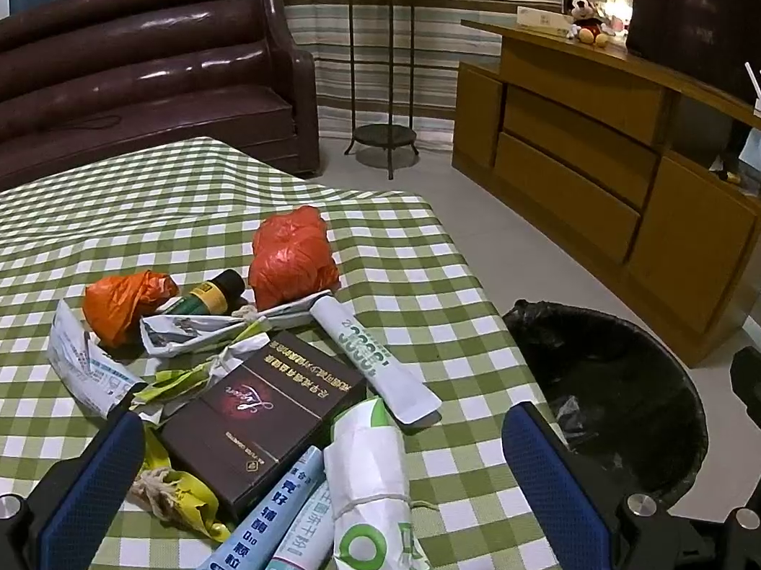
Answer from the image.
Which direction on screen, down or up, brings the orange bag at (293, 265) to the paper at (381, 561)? Down.
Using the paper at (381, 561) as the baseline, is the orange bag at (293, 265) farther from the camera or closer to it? Farther.
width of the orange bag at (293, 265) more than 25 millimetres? Yep.
